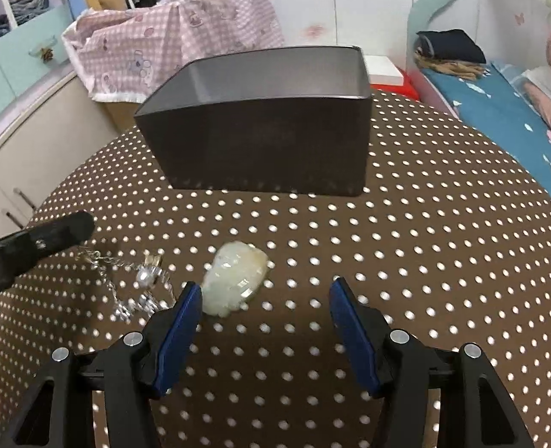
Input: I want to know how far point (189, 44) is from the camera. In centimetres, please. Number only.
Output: 53.0
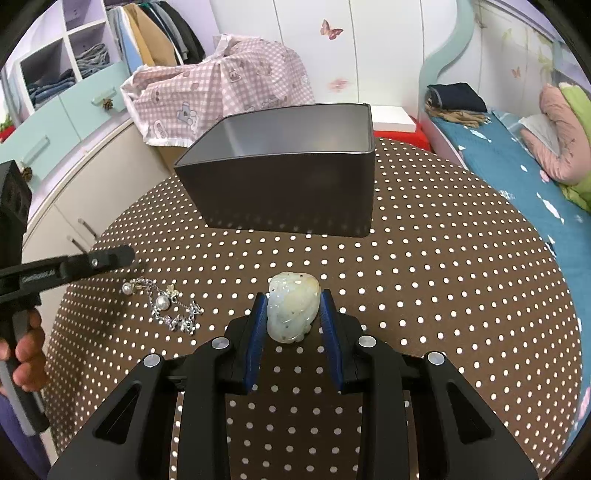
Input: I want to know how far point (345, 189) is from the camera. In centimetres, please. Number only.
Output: 13.1
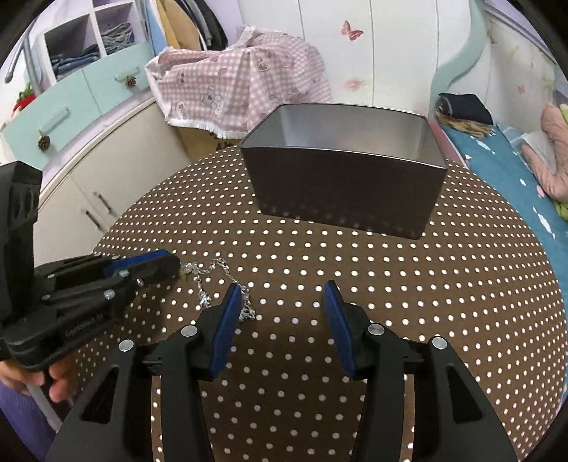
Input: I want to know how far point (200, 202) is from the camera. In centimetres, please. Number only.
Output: 22.5
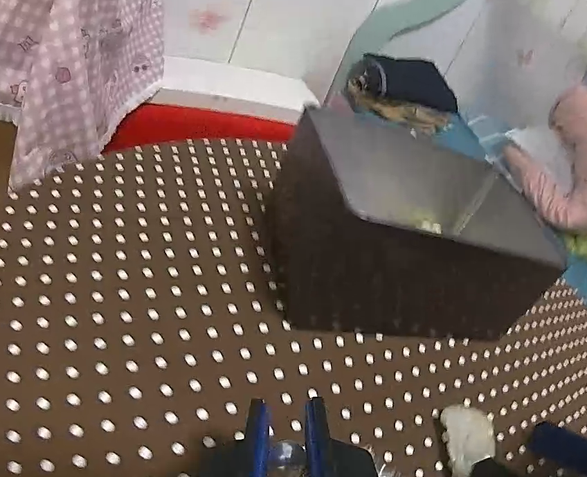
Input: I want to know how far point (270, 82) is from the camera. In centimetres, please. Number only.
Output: 135.2
